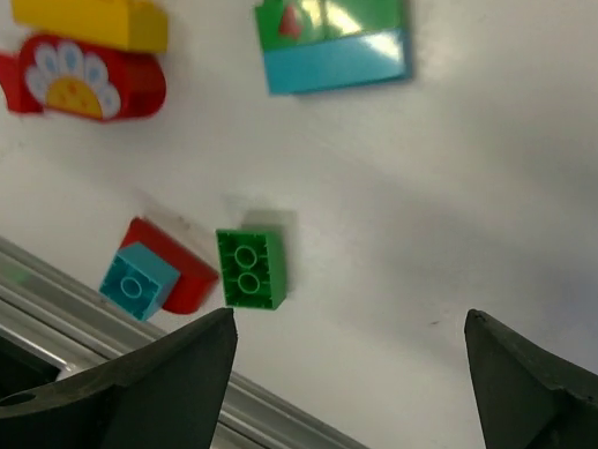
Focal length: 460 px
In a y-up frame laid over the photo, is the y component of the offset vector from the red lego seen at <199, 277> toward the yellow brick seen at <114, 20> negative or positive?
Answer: Positive
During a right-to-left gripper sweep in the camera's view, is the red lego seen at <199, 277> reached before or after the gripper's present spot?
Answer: After
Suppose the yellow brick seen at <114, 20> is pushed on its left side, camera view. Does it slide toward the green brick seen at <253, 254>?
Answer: Yes
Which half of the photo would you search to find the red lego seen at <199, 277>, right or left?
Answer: Left
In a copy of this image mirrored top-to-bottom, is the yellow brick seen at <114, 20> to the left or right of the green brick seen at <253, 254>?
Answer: Left
